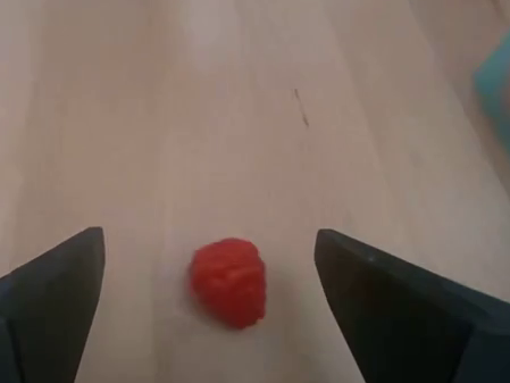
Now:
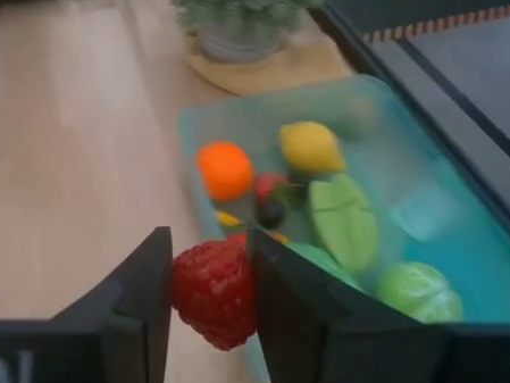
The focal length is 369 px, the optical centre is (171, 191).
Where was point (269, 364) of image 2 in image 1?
on the gripper
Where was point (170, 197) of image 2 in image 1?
[439, 123]
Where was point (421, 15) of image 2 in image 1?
out of view
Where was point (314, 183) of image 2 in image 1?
out of view
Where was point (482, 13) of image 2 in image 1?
out of view
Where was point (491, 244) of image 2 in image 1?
out of view
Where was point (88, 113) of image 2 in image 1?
out of view
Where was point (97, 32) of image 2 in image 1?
out of view
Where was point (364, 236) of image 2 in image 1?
out of view
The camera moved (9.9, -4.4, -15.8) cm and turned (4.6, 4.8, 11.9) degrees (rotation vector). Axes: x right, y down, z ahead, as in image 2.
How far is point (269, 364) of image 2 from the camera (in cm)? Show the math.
Match in image 1: it moves with the camera, so can't triangulate
Depth by eye: about 8.5 cm
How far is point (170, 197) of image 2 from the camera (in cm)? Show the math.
Match in image 1: (439, 123)
Lens distortion: small
With the camera's turn undone = (439, 123) rotated by (-4.6, -4.8, -11.9) degrees = (376, 109)
Parallax in x = 376 - 170 = 206 px
Pixels from centre = 376 - 171 = 205 px
Depth = (focal length * move right - pixels from centre * move ahead) / parallax = (369 * 9.9 - 205 * (-15.8)) / 206 = (3653.1 - (-3239)) / 206 = 6892.1 / 206 = 33.5 cm
